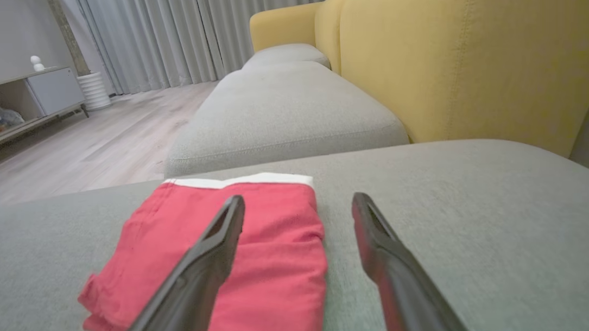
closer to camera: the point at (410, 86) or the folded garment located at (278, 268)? The folded garment located at (278, 268), I think.
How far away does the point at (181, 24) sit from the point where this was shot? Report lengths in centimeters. 324.6 cm, roughly.
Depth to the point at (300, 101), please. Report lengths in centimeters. 70.8 cm, roughly.
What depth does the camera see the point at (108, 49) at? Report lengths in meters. 3.318 m, roughly.
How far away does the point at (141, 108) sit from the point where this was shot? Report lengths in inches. 103.1 in or so.
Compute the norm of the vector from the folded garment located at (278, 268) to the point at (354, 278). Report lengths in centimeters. Somewhere around 6.0 cm.
